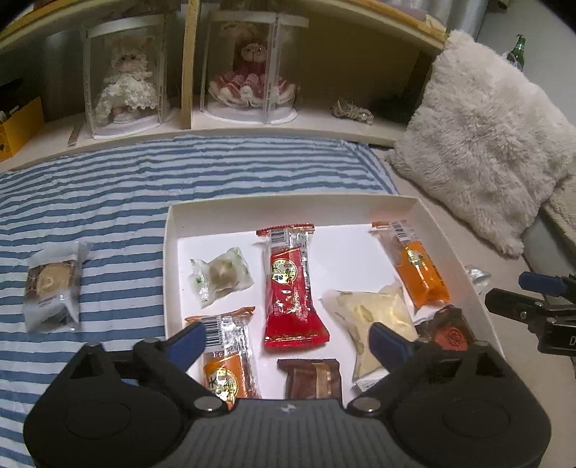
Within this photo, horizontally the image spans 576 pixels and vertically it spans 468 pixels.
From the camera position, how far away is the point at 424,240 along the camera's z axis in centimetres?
33.9

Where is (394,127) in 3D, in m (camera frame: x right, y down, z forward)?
(0.281, -0.355, 0.604)

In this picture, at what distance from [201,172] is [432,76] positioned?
0.485 meters

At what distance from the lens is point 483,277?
343mm

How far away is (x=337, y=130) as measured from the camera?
49.7 centimetres

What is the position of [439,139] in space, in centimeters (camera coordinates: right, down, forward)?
(28.0, -22.6, 40.0)

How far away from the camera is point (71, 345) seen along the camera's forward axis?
182mm

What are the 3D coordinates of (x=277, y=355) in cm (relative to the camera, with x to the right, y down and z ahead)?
(-0.9, 8.4, 23.1)

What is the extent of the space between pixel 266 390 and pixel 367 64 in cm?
81.6

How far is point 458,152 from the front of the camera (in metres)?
0.383

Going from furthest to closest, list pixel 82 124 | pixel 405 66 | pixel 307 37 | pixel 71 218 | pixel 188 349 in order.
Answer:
pixel 405 66, pixel 307 37, pixel 82 124, pixel 71 218, pixel 188 349

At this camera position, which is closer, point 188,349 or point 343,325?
point 188,349

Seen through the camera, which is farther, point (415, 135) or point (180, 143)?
point (415, 135)

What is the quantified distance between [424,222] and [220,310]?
11.30 inches

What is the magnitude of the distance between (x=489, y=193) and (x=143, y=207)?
1.827 feet

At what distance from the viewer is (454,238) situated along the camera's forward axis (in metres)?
0.418

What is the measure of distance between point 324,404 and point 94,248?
0.969 ft

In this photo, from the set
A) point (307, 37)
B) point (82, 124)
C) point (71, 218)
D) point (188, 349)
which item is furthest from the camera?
point (307, 37)

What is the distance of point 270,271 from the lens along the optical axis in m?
0.255

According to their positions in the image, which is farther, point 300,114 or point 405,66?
point 405,66

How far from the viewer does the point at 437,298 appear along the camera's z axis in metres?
0.287

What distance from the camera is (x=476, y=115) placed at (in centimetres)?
33.3

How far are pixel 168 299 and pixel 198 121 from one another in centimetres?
37.8
